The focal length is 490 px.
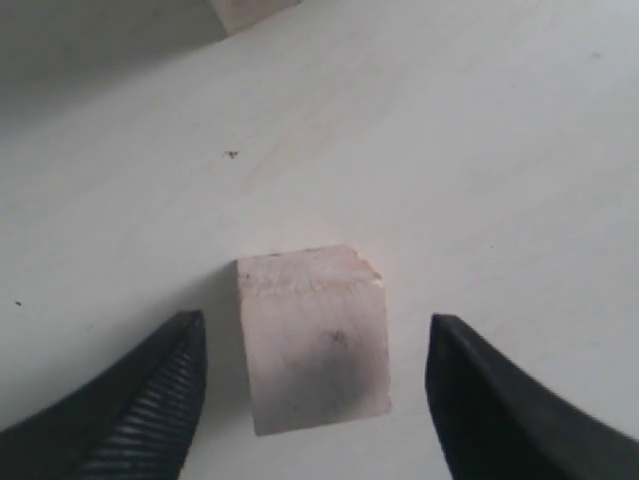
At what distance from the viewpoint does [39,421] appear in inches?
2.78

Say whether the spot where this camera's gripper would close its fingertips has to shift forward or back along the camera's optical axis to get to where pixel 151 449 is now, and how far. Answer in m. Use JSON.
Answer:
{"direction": "back", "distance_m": 0.035}

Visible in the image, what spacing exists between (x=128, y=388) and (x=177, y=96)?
9.6cm

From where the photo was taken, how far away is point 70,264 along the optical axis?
0.508 feet

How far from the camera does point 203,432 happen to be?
173 millimetres

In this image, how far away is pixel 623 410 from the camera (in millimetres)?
203

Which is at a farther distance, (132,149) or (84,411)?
(132,149)

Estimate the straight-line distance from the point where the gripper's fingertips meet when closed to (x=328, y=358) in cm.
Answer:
1.5

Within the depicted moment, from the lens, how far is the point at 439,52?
0.534ft

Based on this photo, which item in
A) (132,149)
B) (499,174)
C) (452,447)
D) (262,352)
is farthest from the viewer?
(499,174)

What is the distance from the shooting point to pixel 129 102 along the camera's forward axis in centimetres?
14.9

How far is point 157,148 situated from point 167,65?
25mm

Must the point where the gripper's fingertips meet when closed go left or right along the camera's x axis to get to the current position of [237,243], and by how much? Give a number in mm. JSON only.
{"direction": "left", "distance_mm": 28}

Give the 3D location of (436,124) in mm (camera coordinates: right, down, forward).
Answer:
(40, -31, 167)

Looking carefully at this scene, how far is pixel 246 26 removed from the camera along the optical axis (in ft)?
0.491

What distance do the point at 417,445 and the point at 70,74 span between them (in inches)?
6.89

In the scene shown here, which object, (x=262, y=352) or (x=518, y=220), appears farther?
(x=518, y=220)

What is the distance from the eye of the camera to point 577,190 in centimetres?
18.1

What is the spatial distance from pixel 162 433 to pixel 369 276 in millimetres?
65

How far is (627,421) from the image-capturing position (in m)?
0.204

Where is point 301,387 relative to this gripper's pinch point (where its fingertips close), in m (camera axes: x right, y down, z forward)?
(-0.006, 0.014, 0.013)

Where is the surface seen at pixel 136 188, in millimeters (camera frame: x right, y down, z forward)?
(-56, -9, 154)

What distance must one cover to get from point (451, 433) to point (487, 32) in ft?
0.413

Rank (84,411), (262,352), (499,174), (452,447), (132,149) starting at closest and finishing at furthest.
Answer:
(84,411), (452,447), (262,352), (132,149), (499,174)

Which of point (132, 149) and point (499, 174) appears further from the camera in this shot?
point (499, 174)

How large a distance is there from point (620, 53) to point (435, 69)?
68 mm

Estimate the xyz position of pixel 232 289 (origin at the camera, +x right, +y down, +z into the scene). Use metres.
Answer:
(-0.029, 0.024, 0.165)
